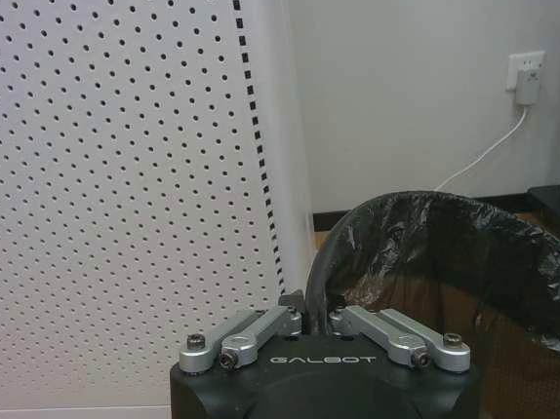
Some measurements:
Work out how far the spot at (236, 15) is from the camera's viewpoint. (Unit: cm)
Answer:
32 cm
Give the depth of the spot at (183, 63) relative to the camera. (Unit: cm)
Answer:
34 cm
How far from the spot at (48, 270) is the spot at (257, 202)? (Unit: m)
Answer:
0.26 m
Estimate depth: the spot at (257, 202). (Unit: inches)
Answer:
15 in
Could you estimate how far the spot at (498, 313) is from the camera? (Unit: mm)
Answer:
284 mm
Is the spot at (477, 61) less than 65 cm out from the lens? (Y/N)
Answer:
N
